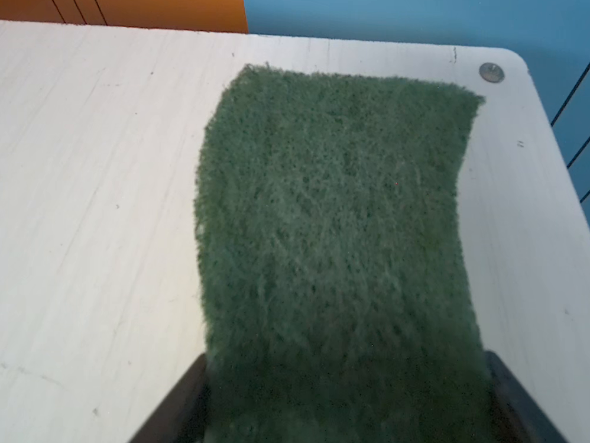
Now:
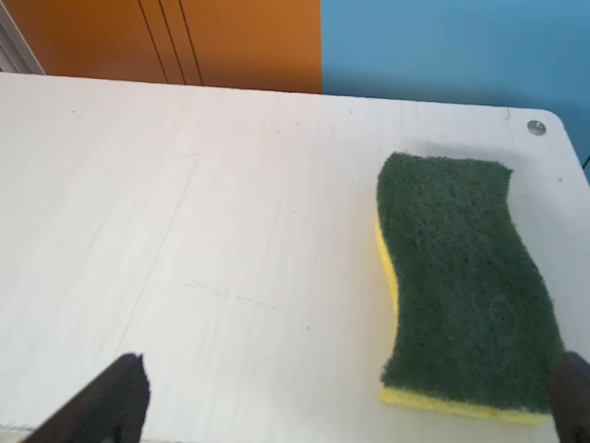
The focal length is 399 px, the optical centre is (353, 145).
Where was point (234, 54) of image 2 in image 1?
out of view
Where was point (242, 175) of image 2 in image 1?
[46, 150]
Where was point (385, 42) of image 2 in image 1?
out of view
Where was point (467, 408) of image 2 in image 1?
out of view
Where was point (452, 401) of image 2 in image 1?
out of view
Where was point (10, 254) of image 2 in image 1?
out of view
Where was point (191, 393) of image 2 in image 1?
out of view
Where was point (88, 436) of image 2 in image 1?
on the gripper
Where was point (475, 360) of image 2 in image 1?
out of view
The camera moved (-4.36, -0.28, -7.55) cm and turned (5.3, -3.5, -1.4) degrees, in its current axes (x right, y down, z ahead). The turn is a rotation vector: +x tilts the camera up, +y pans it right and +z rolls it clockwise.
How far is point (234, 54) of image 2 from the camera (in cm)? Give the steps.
Match in image 1: out of view, so can't triangulate
Depth: about 54.3 cm
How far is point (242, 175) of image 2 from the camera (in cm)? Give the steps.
Match in image 1: (46, 150)
Lens distortion: small
With the camera's turn undone = (46, 150) rotated by (-5.3, 3.5, 1.4) degrees = (81, 179)
Disparity in x = 81 - 242 = -161 px
Pixels from centre = 81 - 353 = -272 px
Depth = (focal length * move right - pixels from centre * move ahead) / disparity = (399 * (-4.36) - (-272) * (-7.55)) / (-161) = (-1739.64 - 2053.6) / (-161) = -3793.24 / (-161) = 23.6 cm
